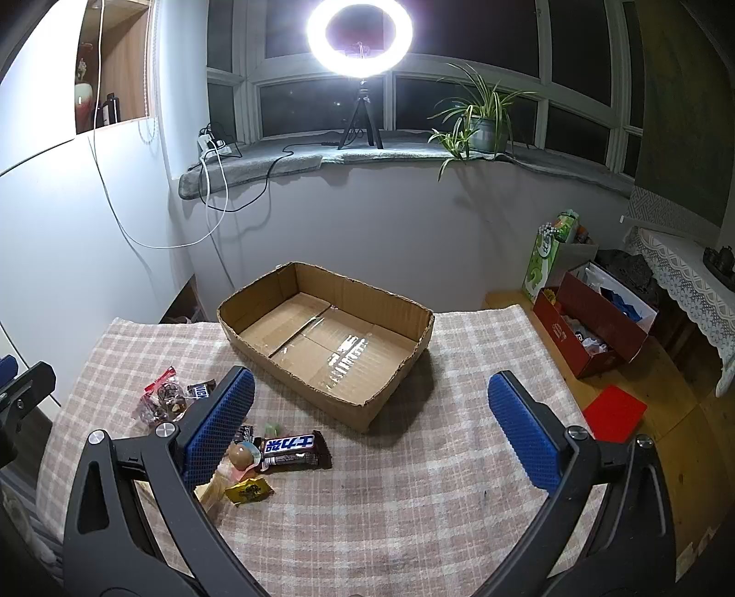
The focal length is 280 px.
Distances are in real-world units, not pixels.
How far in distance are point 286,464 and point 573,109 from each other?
2.029 metres

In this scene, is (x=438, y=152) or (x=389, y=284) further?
(x=389, y=284)

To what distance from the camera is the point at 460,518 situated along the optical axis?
192 mm

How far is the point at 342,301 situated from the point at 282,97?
1.287m

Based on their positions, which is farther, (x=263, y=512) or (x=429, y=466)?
(x=429, y=466)

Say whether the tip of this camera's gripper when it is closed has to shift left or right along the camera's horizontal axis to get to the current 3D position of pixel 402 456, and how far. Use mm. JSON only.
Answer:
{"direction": "right", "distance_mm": 34}

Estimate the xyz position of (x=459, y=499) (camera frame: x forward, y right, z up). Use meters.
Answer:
(0.210, 0.087, -0.204)

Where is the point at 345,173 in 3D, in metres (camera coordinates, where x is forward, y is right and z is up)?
(0.672, -0.060, 0.295)

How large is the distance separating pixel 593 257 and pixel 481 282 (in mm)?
414

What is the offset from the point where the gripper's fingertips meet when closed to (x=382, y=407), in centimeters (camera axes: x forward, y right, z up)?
(18.1, 1.4, -10.0)

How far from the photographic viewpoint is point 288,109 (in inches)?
46.98

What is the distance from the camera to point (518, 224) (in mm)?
768

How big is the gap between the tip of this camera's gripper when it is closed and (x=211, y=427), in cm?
7.7

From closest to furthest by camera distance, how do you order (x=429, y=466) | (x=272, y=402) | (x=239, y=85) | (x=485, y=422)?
(x=429, y=466), (x=485, y=422), (x=272, y=402), (x=239, y=85)

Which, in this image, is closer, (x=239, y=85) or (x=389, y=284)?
(x=389, y=284)

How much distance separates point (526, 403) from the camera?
0.080 m

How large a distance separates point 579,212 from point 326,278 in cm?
86.8

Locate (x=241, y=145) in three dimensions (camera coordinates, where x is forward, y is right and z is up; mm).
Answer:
(1127, -611, 690)

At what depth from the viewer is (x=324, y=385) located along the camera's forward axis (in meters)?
0.333

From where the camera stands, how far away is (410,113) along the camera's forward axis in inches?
48.39

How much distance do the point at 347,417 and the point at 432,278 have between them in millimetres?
658

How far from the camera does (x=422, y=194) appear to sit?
0.713m

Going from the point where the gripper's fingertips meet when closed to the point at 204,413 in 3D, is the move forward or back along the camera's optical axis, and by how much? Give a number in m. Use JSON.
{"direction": "back", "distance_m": 0.056}

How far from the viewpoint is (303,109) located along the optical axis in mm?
1201

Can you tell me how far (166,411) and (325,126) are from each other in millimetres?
1412

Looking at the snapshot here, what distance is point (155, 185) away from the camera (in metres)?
0.569

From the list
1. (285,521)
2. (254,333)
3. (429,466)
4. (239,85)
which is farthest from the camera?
(239,85)
